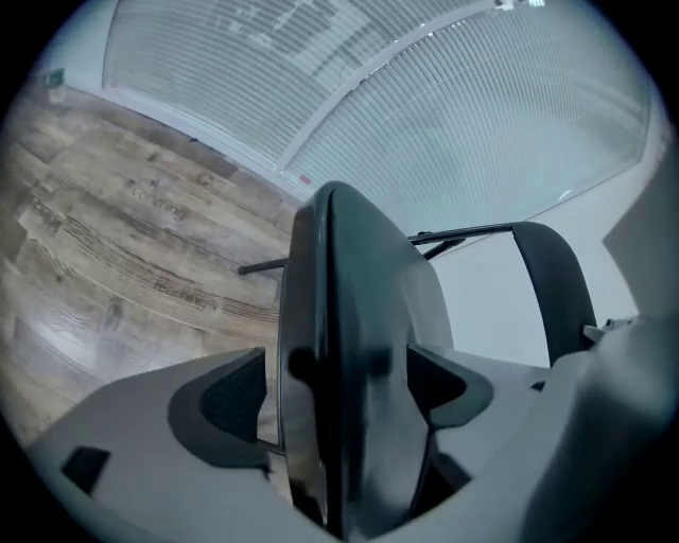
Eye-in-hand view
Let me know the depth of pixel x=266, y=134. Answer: 18.8 inches
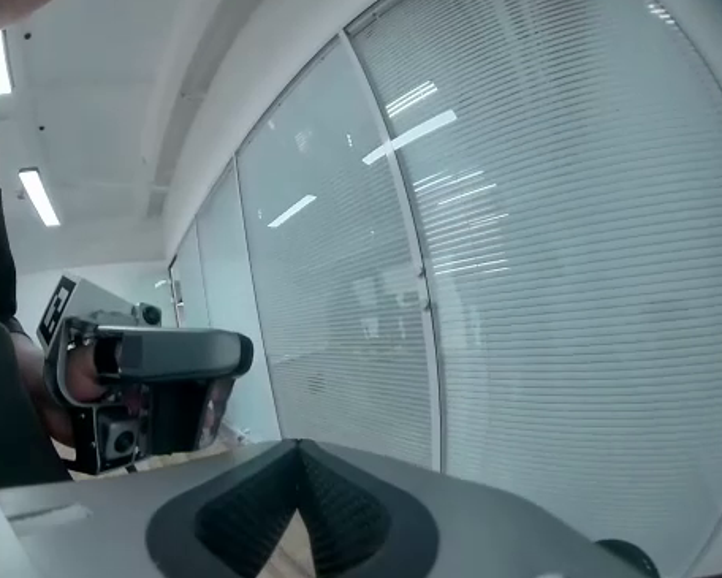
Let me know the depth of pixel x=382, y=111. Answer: 35.0 inches
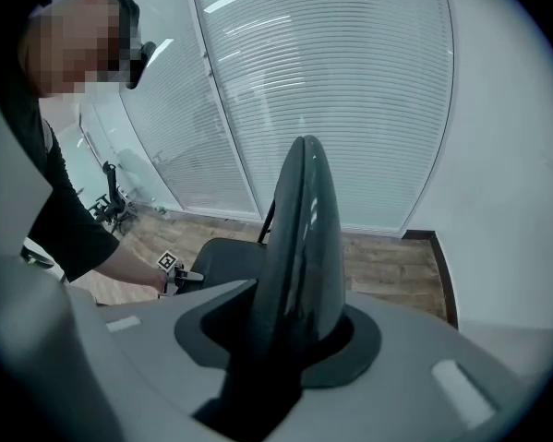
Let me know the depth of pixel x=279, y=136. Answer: 25.7 inches
